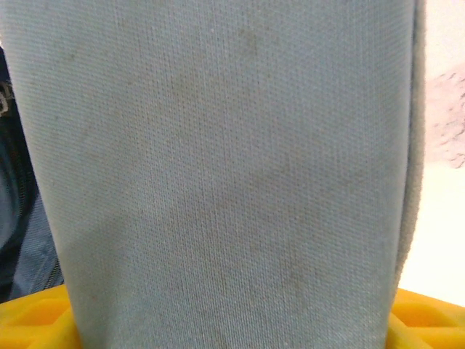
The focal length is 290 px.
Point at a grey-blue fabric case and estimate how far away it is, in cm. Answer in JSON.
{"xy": [219, 175], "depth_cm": 5.3}
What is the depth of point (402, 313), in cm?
6.9
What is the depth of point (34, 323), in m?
0.07
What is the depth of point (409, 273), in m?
0.14
